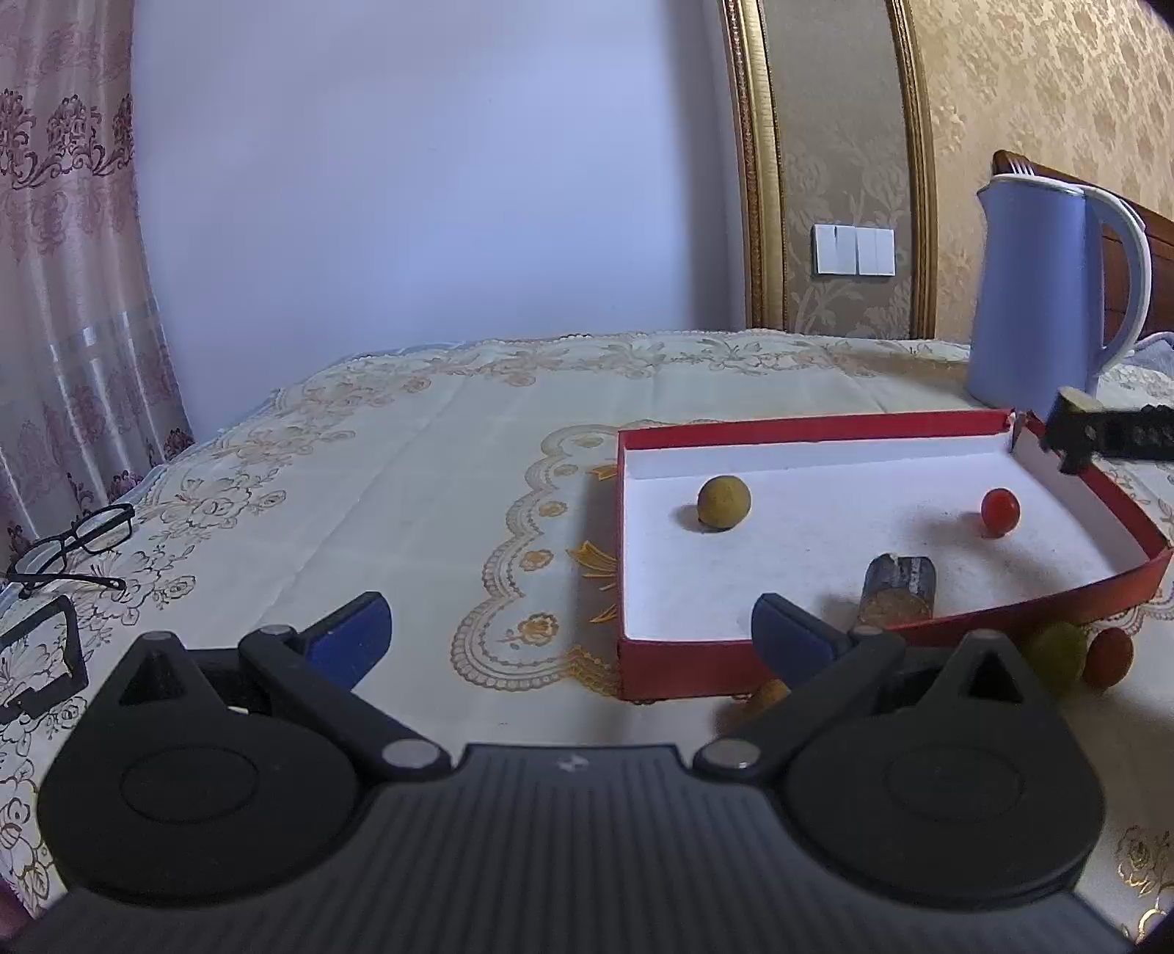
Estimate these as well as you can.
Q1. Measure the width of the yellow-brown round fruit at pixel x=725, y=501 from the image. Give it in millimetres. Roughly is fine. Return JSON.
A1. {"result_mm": 32}

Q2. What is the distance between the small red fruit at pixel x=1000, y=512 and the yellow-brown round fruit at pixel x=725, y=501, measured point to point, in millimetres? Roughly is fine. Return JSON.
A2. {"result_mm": 173}

